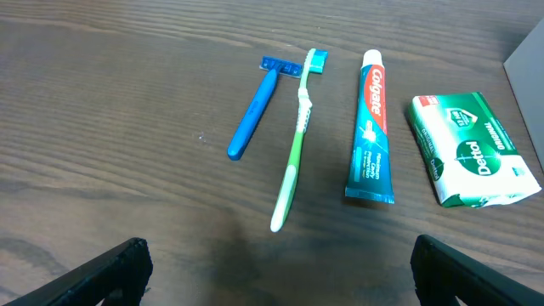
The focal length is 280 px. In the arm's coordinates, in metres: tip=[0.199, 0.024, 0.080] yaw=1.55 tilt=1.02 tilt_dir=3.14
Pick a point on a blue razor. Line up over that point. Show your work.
Blue razor: pixel (278, 67)
Spot straight below the gripper: (274, 286)
Offset right in the image ~ 0.002 m
Offset up in the image ~ 0.189 m
Image right, in the arm's axes = (cos(yaw), sin(yaw)) = (cos(1.55), sin(1.55)) = (0.021, 1.000)
Image up, in the arm's axes = (-sin(yaw), cos(yaw)) = (-1.000, 0.021)
Move = offset right * image right + offset up * image up = 0.002 * (0.021, 1.000) + 0.189 * (-1.000, 0.021) = (-0.189, 0.006) m
Target = tip + move = (0.199, 0.024) + (-0.189, 0.006) = (0.010, 0.030) m
Distance to move = sqrt((-0.189)**2 + 0.006**2) = 0.189 m
Lined up to begin with (within 0.02 m)? 0.189 >= 0.02, so no
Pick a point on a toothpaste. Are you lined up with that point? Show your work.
Toothpaste: pixel (369, 186)
Spot straight below the gripper: (274, 286)
Offset right in the image ~ 0.067 m
Offset up in the image ~ 0.063 m
Image right, in the arm's axes = (cos(yaw), sin(yaw)) = (cos(1.55), sin(1.55)) = (0.021, 1.000)
Image up, in the arm's axes = (-sin(yaw), cos(yaw)) = (-1.000, 0.021)
Move = offset right * image right + offset up * image up = 0.067 * (0.021, 1.000) + 0.063 * (-1.000, 0.021) = (-0.062, 0.068) m
Target = tip + move = (0.199, 0.024) + (-0.062, 0.068) = (0.137, 0.092) m
Distance to move = sqrt((-0.062)**2 + 0.068**2) = 0.092 m
Lined up (within 0.02 m)? 0.092 >= 0.02, so no
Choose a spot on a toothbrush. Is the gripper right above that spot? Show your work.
Toothbrush: pixel (316, 58)
Spot straight below the gripper: (274, 286)
Offset right in the image ~ 0.039 m
Offset up in the image ~ 0.198 m
Image right, in the arm's axes = (cos(yaw), sin(yaw)) = (cos(1.55), sin(1.55)) = (0.021, 1.000)
Image up, in the arm's axes = (-sin(yaw), cos(yaw)) = (-1.000, 0.021)
Move = offset right * image right + offset up * image up = 0.039 * (0.021, 1.000) + 0.198 * (-1.000, 0.021) = (-0.197, 0.043) m
Target = tip + move = (0.199, 0.024) + (-0.197, 0.043) = (0.002, 0.067) m
Distance to move = sqrt((-0.197)**2 + 0.043**2) = 0.202 m
Lined up (within 0.02 m)? 0.202 >= 0.02, so no
